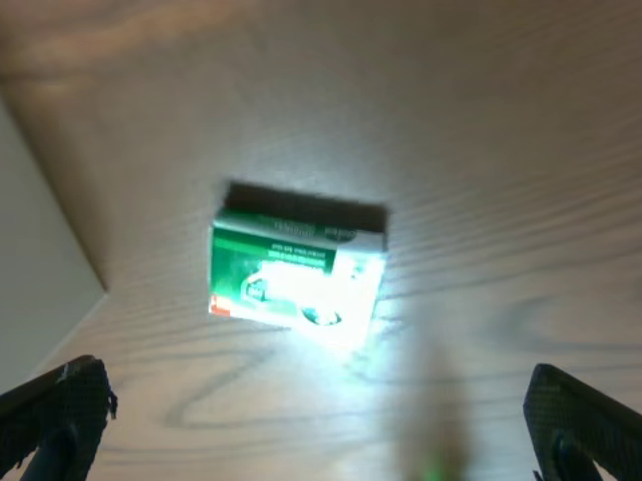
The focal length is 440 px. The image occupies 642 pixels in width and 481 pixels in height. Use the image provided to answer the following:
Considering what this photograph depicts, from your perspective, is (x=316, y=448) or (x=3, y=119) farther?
(x=316, y=448)

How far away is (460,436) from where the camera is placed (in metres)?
0.291

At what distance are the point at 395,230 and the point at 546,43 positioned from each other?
0.345ft

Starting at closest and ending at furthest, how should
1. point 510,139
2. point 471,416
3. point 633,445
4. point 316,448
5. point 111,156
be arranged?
point 633,445 → point 510,139 → point 111,156 → point 471,416 → point 316,448

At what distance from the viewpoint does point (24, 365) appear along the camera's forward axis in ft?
0.651

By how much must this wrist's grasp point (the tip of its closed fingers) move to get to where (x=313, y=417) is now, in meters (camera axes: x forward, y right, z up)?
(0.200, -0.003, -0.086)

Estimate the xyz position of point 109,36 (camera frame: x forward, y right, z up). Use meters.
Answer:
(0.195, -0.097, 0.094)

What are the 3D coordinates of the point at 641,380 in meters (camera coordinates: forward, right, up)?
(0.257, 0.188, -0.082)

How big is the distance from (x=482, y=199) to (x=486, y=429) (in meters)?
0.164

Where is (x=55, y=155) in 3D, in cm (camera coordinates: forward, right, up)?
(22.5, -14.1, 4.5)

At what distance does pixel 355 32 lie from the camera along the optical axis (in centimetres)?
18.6

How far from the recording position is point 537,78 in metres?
0.188

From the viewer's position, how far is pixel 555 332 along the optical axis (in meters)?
0.247

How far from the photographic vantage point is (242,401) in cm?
29.5

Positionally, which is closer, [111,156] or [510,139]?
[510,139]

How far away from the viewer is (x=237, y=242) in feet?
0.683

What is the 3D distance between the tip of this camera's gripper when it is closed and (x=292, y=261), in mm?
117

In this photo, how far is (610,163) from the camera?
202 millimetres

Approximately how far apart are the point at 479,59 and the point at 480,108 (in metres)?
0.021

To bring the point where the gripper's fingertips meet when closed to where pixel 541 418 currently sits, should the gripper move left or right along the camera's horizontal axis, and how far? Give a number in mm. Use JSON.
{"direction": "right", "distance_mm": 48}

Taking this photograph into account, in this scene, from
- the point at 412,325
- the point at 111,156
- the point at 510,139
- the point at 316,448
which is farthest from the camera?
the point at 316,448

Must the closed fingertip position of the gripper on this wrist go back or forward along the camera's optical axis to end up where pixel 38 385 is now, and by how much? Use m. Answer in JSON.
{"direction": "back", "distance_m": 0.017}

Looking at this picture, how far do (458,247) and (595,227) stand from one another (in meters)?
0.067

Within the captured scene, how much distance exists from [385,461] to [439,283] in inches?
5.99

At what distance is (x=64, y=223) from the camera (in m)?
0.241

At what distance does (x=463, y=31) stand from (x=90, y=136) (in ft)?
0.607

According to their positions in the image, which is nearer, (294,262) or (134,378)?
(294,262)
